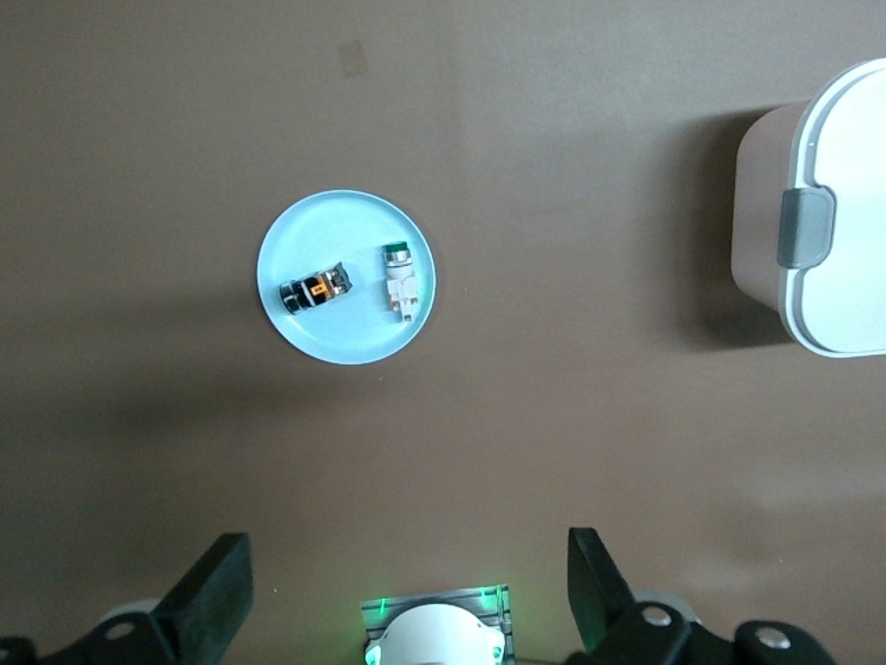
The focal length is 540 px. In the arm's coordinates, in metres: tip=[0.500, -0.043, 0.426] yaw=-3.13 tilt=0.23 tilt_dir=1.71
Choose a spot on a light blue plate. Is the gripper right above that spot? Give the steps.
Light blue plate: at (339, 225)
Going straight down, the gripper lands at: (424, 272)
Offset right in the image ≈ -0.086 m
Offset up in the image ≈ 0.051 m
Image right, in the arm's axes = (cos(yaw), sin(yaw)) = (cos(-3.13), sin(-3.13)) = (-1.000, -0.012)
Image up, in the arm's axes = (-sin(yaw), cos(yaw)) = (0.012, -1.000)
Move = offset right * image right + offset up * image up = -0.086 * (-1.000, -0.012) + 0.051 * (0.012, -1.000) = (0.087, -0.050) m
New position = tip + move = (0.500, -0.043) + (0.087, -0.050) = (0.587, -0.093) m
Distance to move = sqrt(0.087^2 + (-0.050)^2) = 0.100 m
Lined up (within 0.02 m)? 0.100 >= 0.02, so no
